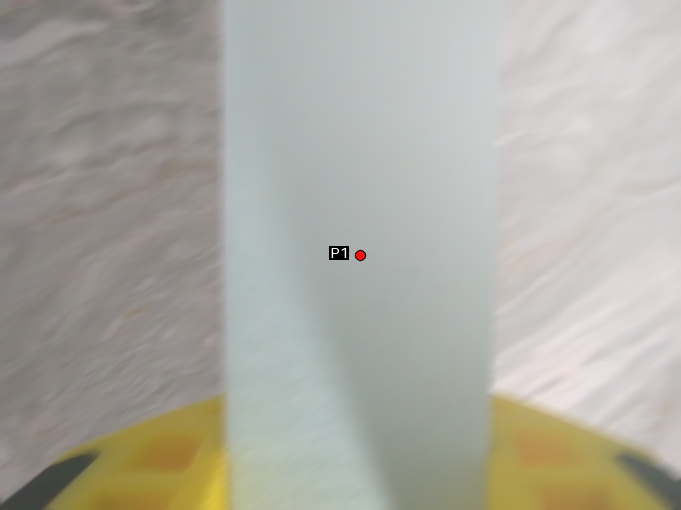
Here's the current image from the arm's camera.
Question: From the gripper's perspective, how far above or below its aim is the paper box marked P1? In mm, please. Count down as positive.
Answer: -45

